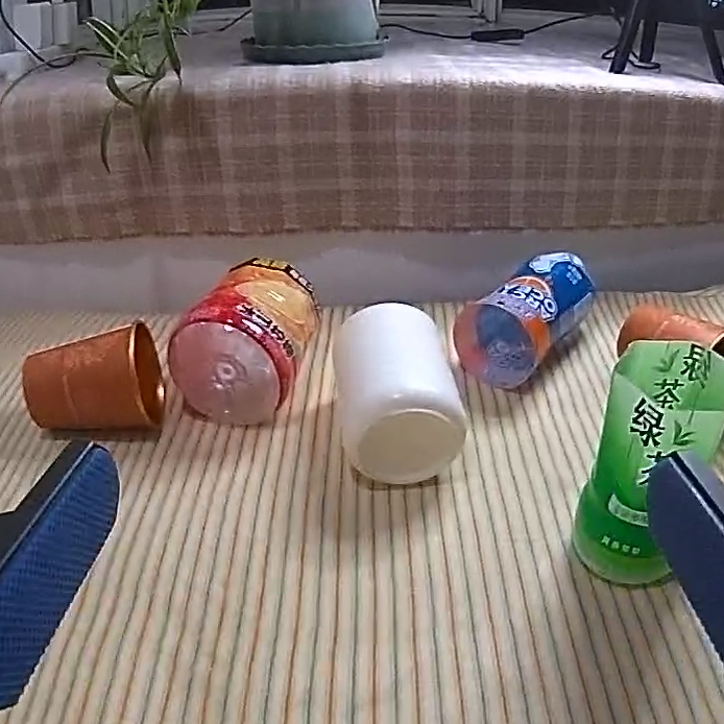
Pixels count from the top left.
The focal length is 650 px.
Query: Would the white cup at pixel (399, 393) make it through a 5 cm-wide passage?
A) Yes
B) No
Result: B
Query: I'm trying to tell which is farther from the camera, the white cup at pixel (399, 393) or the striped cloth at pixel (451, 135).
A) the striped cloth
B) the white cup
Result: A
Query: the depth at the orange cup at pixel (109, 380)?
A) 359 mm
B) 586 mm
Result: A
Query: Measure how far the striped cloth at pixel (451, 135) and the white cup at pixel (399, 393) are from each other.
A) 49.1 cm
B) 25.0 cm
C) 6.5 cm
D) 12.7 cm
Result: B
